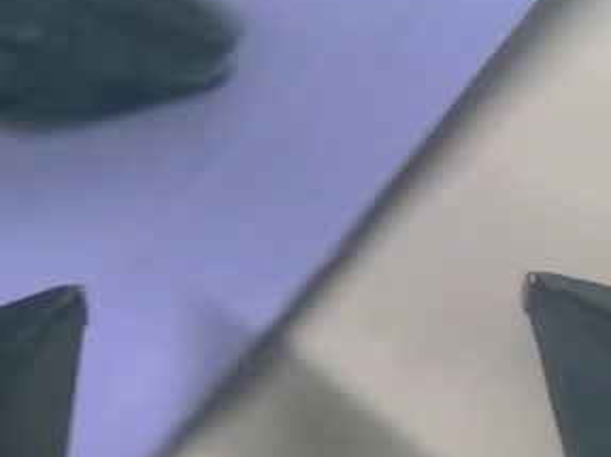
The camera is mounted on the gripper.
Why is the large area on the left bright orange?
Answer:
It's actually lavender-blue, not orange.
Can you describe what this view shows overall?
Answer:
A blurry close-up shows a lavender-blue surface meeting a pale beige one along a diagonal edge. A dark, rounded shape sticks in at the upper left, and two dark gripper fingers appear at the lower left and right. A soft shadow falls near the bottom.
Tell me the distance from the viewpoint to the sheet at (260, 137).
Answer:
About 14.1 cm from the camera.
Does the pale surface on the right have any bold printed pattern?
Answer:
No, it looks plain, with just soft shading and a shadow.
